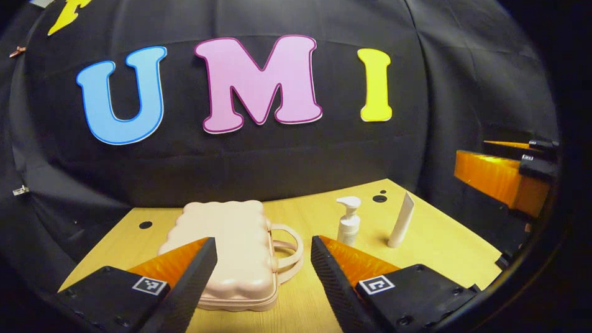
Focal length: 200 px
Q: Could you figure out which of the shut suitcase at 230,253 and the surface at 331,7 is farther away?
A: the surface at 331,7
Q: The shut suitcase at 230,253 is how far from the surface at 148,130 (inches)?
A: 18.2in
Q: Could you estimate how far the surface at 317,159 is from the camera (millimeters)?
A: 684mm
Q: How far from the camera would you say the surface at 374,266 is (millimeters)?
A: 100mm
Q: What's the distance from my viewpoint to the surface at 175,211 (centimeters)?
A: 63.4cm
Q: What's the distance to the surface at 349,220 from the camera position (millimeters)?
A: 408mm
